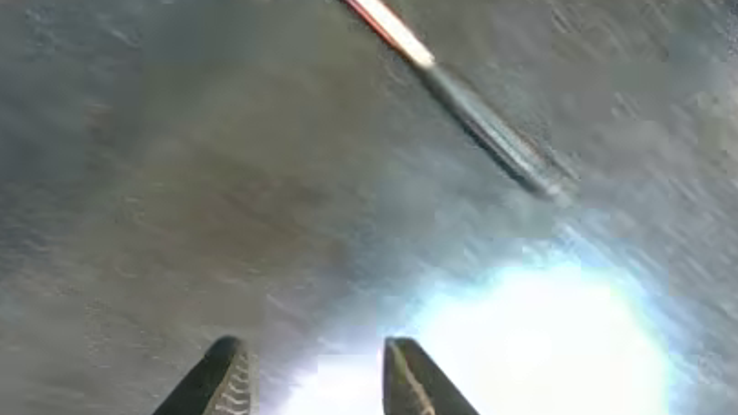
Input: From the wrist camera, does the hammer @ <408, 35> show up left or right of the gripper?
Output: right
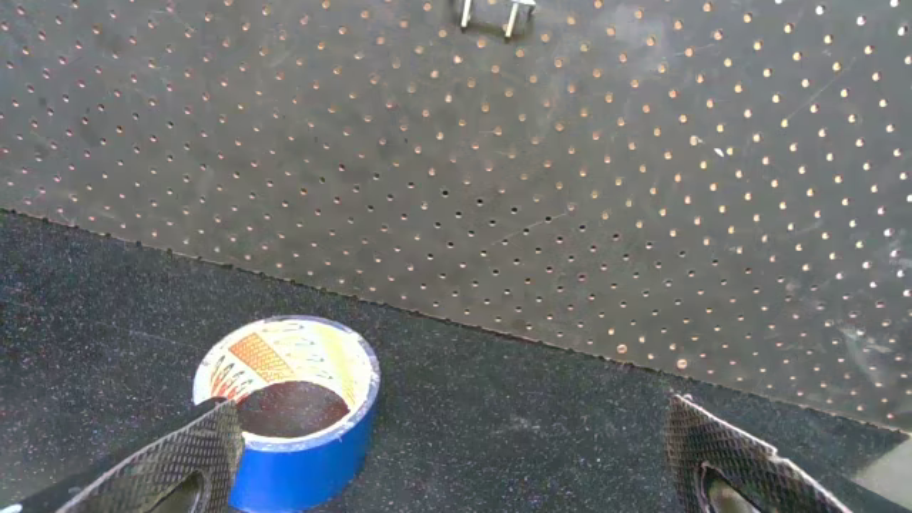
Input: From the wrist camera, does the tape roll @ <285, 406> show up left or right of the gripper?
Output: left
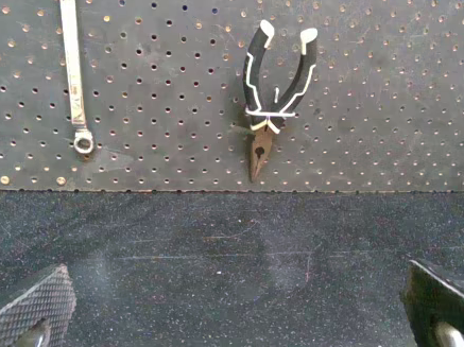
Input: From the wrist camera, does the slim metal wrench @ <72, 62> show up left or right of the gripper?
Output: left
